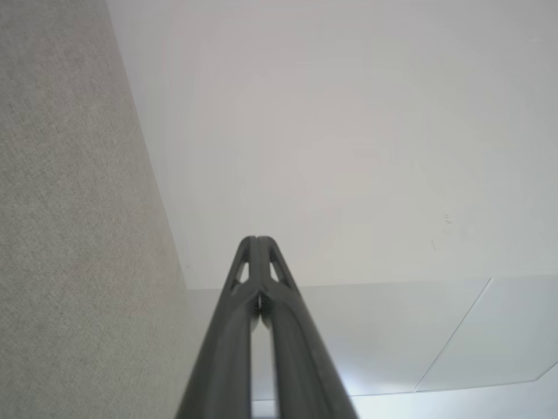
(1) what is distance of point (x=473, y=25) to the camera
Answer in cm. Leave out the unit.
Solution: 43.9
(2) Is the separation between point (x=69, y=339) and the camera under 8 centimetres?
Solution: no
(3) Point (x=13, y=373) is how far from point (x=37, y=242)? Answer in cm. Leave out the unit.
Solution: 7.9
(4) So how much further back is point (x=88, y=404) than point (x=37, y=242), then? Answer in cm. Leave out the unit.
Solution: 5.1
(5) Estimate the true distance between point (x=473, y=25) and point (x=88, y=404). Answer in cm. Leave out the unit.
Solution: 67.7
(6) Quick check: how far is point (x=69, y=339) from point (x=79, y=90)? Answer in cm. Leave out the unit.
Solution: 20.0
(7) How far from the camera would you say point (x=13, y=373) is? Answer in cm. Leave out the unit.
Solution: 15.4
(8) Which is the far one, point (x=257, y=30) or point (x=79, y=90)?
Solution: point (x=257, y=30)
